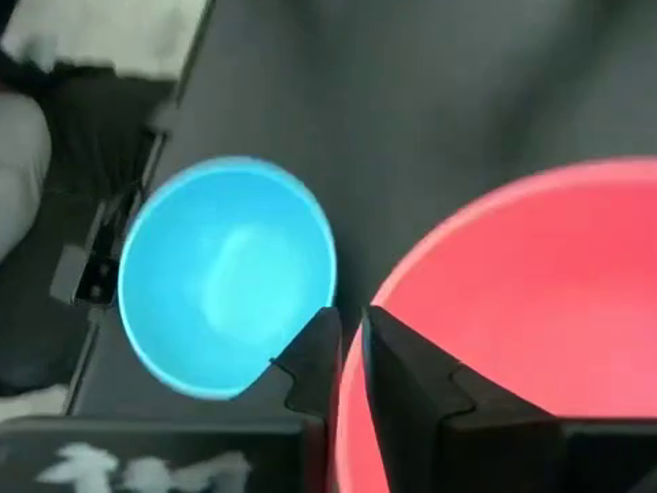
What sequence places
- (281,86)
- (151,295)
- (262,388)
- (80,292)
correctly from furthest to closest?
(281,86)
(80,292)
(151,295)
(262,388)

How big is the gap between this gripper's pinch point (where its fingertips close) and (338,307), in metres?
0.225

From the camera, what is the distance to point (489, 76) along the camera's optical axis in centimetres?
34.3

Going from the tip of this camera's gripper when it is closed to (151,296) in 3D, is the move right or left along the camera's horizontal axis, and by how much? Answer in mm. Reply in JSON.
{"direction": "left", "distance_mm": 131}

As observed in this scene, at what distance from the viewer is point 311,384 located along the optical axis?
0.066m

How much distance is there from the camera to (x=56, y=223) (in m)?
0.679

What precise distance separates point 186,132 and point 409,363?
1.228 ft

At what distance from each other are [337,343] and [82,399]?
1.215 ft

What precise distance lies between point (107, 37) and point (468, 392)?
168.9 centimetres

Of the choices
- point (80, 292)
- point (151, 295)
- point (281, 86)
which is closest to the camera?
point (151, 295)

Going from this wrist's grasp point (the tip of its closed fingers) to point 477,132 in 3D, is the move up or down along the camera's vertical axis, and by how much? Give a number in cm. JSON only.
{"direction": "up", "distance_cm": 10.5}

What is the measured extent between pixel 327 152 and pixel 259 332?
15.3 cm

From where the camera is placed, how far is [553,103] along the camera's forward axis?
0.327 meters

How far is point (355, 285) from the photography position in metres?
0.333

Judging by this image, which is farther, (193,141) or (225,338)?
(193,141)

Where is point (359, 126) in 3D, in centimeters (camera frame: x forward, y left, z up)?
(35.9, -2.5, 9.7)

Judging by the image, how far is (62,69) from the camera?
2.509 feet

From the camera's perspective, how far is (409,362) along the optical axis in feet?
0.244

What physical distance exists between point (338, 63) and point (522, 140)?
0.161 m

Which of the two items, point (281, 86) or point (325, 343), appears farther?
point (281, 86)

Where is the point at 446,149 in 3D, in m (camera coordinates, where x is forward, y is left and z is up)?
(0.339, -0.089, 0.073)

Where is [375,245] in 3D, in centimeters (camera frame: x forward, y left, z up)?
(33.6, -3.5, 0.1)

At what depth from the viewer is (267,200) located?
0.311 meters

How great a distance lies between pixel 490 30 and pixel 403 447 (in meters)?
0.361

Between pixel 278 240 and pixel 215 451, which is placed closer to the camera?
pixel 215 451

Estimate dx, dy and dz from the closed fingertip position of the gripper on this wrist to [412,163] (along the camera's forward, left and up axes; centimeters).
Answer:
(23.3, -5.9, 8.2)

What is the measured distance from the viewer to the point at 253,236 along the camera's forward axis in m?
0.341
